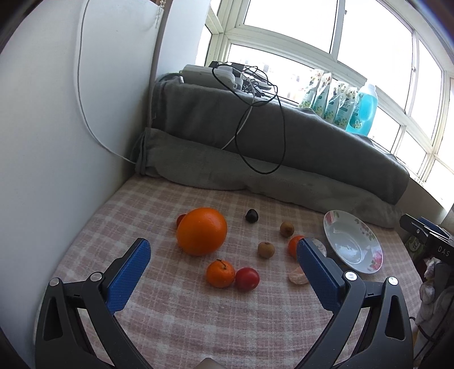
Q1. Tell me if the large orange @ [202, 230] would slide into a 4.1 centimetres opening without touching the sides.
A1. no

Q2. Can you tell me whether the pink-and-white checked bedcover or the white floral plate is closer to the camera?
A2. the pink-and-white checked bedcover

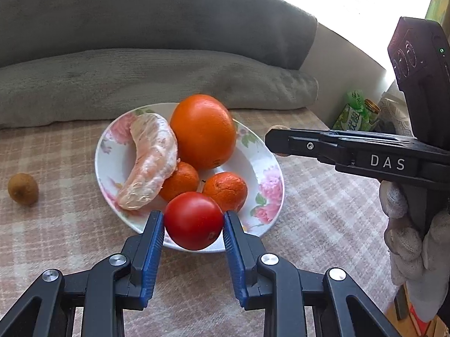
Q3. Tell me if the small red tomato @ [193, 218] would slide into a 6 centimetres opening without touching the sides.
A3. yes

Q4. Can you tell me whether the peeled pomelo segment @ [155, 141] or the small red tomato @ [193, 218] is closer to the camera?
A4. the small red tomato

